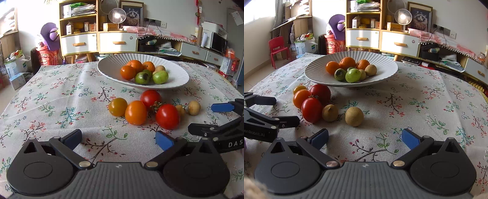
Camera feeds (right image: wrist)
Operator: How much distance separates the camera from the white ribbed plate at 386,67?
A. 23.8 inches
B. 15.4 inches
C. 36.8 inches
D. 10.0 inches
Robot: D. 10.0 inches
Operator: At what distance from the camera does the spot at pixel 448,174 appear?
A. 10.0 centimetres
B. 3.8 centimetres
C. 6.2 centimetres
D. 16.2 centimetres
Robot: B. 3.8 centimetres
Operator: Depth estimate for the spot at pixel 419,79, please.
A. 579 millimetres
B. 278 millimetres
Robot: B. 278 millimetres
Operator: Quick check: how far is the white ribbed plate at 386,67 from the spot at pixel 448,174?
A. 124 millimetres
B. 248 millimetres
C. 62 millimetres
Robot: B. 248 millimetres
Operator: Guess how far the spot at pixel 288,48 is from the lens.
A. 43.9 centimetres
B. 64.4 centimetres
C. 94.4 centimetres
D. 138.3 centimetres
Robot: D. 138.3 centimetres
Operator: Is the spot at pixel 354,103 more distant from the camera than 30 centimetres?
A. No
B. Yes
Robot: A. No
